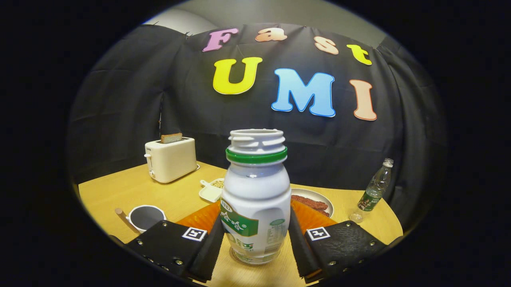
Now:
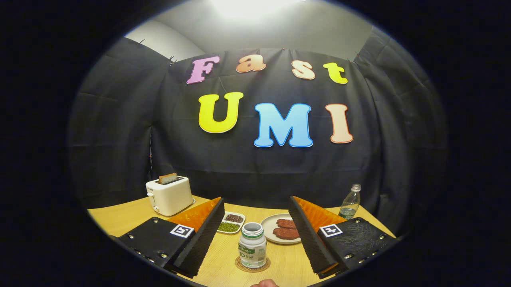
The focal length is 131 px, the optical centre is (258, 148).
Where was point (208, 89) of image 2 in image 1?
[225, 55]
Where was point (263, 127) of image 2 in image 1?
[282, 91]
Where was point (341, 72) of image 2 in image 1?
[365, 54]
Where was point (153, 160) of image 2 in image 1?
[162, 125]
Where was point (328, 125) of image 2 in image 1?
[352, 99]
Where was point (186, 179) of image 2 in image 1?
[191, 140]
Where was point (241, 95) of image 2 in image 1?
[260, 59]
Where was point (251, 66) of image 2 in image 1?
[271, 36]
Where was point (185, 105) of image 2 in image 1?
[199, 70]
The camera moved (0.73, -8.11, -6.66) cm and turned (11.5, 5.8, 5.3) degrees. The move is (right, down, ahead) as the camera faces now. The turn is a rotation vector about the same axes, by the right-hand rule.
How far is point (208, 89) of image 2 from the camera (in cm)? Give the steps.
Match in image 1: (225, 55)
Lens distortion: too large to triangulate
Depth by eye ~ 85.7 cm
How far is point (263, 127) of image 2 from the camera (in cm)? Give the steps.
Match in image 1: (282, 91)
Lens distortion: too large to triangulate
Depth by eye ~ 77.0 cm
